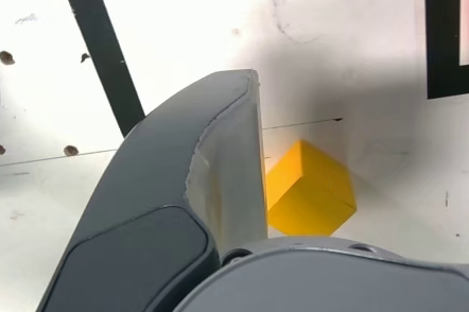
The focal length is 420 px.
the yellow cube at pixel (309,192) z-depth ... 9.0 inches
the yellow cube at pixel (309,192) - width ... 2.1 inches
